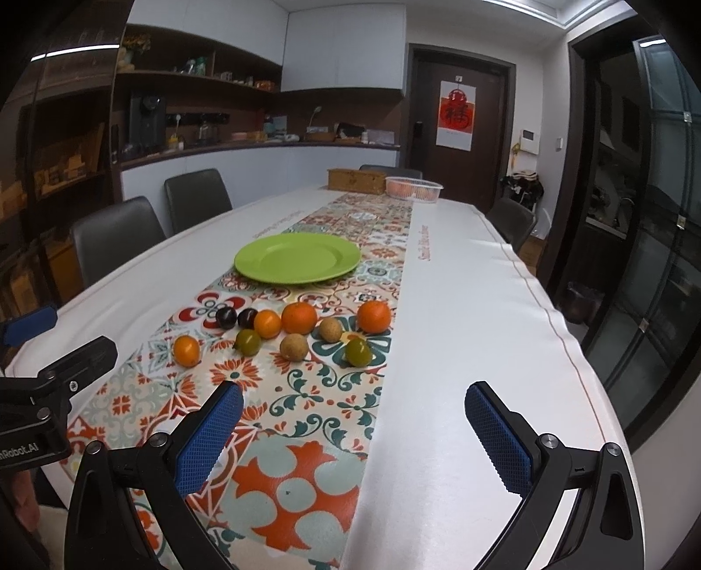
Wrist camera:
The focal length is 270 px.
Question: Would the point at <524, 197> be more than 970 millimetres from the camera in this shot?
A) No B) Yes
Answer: B

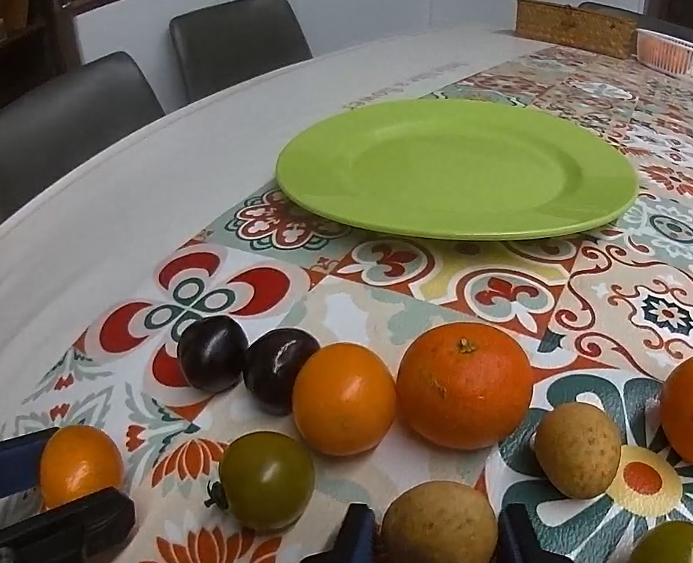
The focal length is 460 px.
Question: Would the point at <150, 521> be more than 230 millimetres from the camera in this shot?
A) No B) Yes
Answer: A

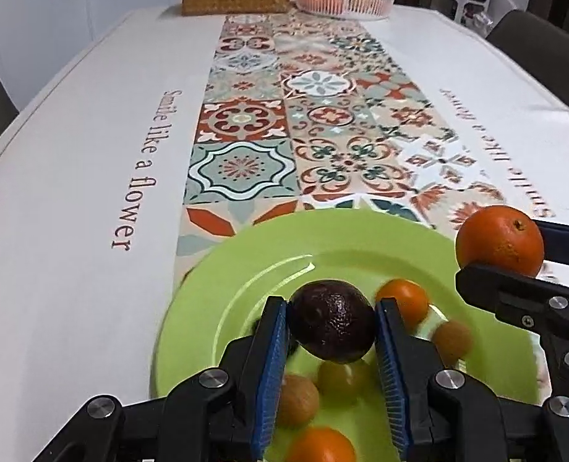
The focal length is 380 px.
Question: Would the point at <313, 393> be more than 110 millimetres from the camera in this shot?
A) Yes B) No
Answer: A

